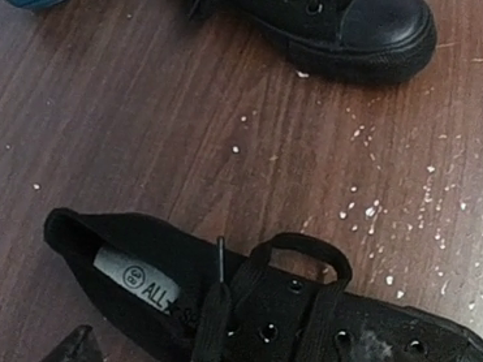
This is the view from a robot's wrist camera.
Suppose a tracker confused the two and placed the small tag located at (x=142, y=280) at the black shoe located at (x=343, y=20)'s location. In the image, is its error toward the right or left? Answer: right
From the camera's view, to which side is the gripper displaced from the black shoe, left or right? Answer: left
If arms enter from the left and right edges of the photo and the nearer arm always does the grasp, should the left arm take the small tag located at (x=142, y=280)? Answer: yes
